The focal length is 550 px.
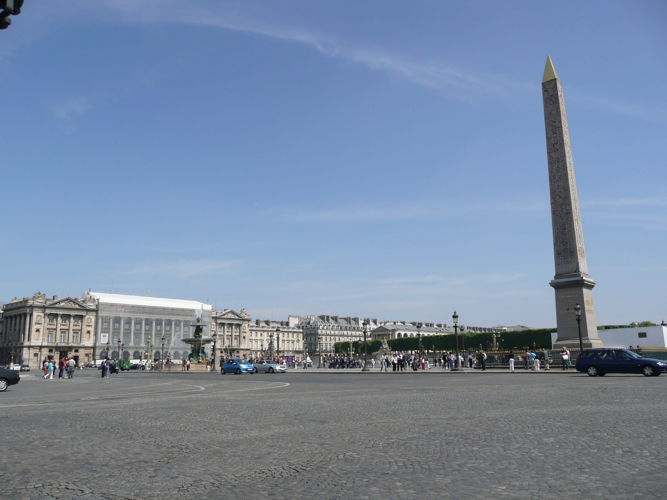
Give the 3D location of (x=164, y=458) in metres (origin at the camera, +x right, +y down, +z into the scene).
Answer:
(-2.09, 2.57, 6.84)

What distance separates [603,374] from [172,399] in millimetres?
19341

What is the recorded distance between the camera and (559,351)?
3494 centimetres

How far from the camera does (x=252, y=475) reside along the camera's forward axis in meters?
5.84

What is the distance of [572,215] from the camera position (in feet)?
106

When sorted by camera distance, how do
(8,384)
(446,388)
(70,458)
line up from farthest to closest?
(8,384) > (446,388) > (70,458)

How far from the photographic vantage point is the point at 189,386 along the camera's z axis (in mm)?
24938

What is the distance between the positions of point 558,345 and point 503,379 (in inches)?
462

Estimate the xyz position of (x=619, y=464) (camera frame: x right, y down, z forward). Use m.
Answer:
(3.02, 2.27, 5.83)

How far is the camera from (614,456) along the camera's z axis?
20.6ft

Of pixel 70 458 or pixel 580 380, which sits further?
pixel 580 380

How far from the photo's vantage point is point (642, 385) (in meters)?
17.7

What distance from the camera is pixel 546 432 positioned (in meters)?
8.10

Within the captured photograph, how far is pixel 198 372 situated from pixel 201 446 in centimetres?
4888

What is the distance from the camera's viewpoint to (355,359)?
235 ft

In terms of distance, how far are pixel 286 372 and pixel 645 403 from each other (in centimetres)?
3977

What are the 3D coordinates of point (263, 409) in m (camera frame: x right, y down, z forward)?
(-1.61, 3.67, 12.75)

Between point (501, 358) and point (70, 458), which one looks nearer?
point (70, 458)

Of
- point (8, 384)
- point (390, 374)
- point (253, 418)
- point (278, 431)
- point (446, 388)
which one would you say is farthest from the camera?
point (390, 374)

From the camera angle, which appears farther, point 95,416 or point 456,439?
point 95,416

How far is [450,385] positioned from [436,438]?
13.8 metres

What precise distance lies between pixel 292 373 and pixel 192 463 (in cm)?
3859

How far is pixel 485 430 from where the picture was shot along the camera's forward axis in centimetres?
855
